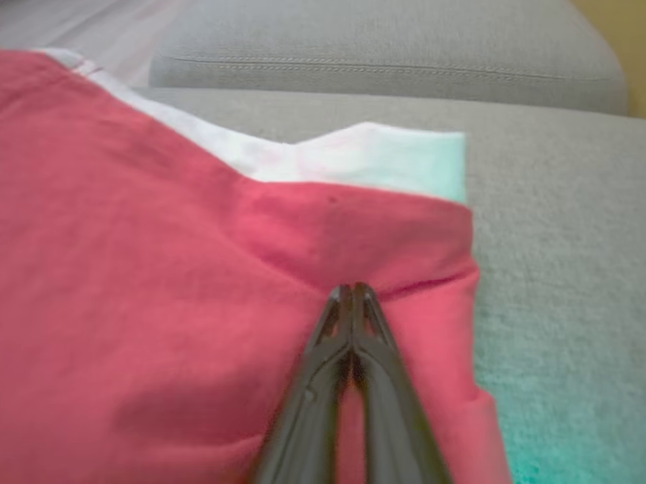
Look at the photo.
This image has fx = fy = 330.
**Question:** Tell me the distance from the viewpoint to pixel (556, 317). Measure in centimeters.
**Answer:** 9.9 cm

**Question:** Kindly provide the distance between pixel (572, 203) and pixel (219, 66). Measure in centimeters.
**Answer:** 35.4 cm

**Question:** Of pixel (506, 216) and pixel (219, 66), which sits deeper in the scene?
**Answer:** pixel (219, 66)

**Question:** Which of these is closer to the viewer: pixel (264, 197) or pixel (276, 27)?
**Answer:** pixel (264, 197)

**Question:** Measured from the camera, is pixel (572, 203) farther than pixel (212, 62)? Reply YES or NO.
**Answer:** NO

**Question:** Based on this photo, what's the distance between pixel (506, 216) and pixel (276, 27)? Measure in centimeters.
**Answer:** 34.5 cm

